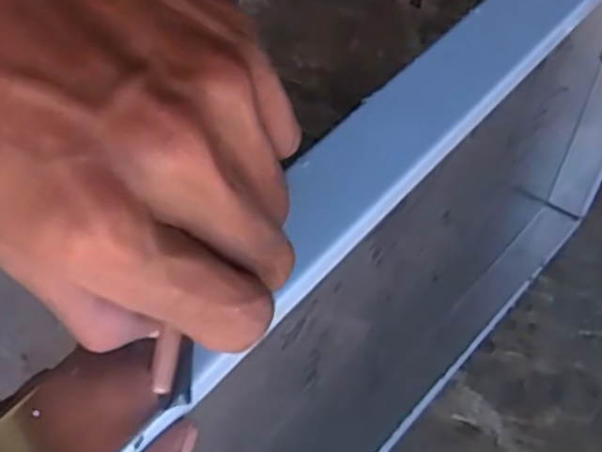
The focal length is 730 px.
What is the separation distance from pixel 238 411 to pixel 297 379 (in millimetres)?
57

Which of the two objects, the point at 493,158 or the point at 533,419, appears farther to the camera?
the point at 533,419

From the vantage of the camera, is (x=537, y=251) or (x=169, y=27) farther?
(x=537, y=251)

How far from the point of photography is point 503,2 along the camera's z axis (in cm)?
36.7

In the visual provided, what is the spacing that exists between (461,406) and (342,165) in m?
0.374

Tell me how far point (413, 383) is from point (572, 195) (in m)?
0.260

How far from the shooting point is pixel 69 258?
0.163m

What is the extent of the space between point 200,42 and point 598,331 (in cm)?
58.4

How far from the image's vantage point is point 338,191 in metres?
0.280

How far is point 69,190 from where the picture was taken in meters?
0.159

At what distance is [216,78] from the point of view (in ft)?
0.585

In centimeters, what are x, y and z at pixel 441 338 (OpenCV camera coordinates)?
(11.3, 9.4, 62.5)

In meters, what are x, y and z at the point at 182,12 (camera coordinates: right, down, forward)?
(-0.030, -0.053, 0.186)

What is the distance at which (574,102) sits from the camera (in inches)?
26.55

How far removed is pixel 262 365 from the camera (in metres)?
0.366

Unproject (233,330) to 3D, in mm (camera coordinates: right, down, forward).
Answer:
(-18, 26, 183)

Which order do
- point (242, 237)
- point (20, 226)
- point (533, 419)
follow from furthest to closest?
point (533, 419)
point (242, 237)
point (20, 226)

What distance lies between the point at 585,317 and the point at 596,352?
34mm

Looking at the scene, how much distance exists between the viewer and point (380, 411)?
581 millimetres

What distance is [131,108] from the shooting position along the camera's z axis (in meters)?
0.167

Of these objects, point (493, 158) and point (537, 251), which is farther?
point (537, 251)

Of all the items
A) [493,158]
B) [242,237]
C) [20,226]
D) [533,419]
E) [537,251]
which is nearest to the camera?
[20,226]
